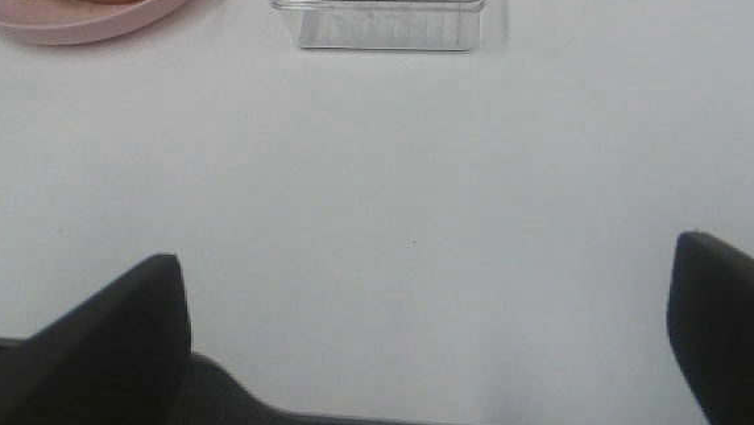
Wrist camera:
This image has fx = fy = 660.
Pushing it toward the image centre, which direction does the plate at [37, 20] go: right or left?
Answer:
right
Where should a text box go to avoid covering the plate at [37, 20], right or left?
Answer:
right
